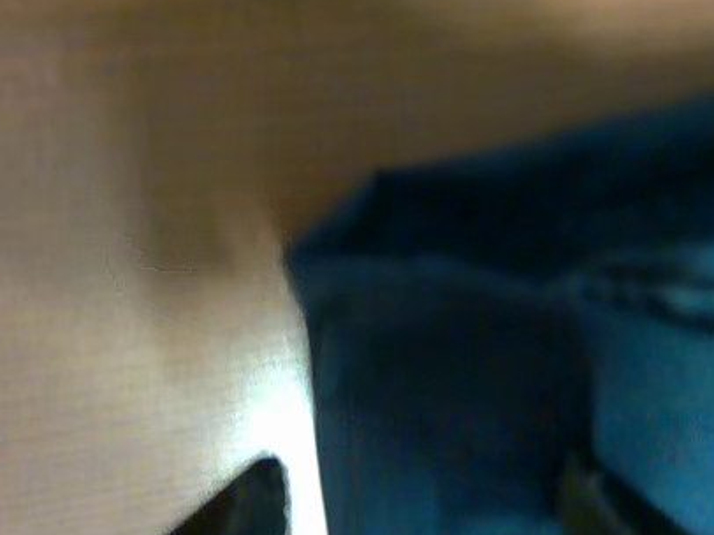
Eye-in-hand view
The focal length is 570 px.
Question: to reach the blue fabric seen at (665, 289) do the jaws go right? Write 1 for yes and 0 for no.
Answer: 1

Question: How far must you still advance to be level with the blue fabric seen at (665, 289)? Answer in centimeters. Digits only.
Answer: 6.1

